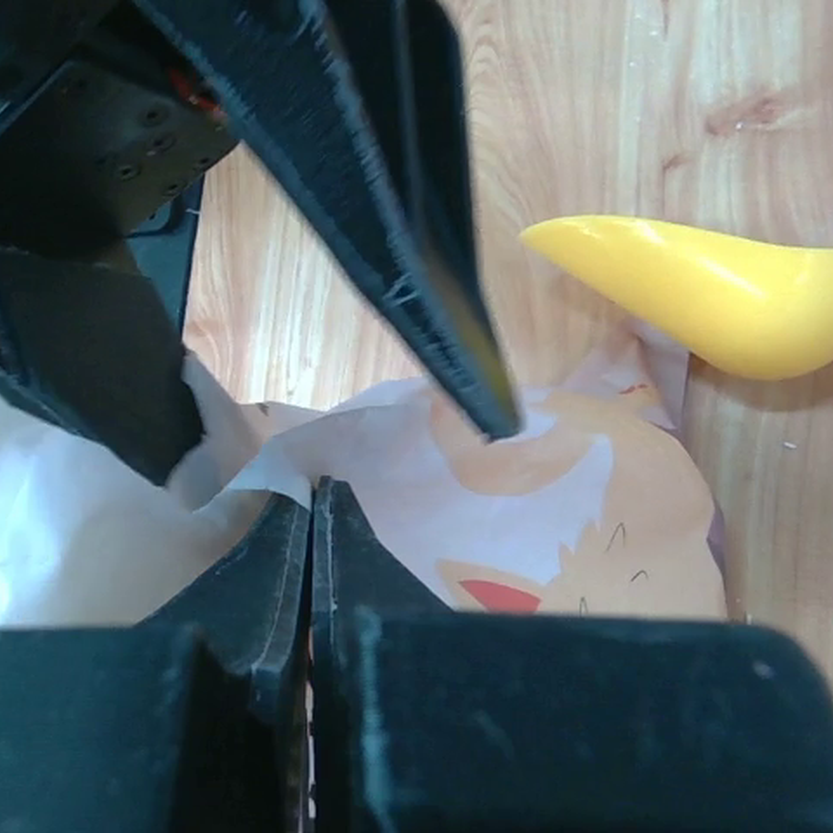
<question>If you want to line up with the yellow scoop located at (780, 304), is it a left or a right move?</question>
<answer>Right</answer>
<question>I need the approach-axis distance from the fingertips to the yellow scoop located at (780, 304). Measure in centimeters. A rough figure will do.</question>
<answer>~10 cm</answer>
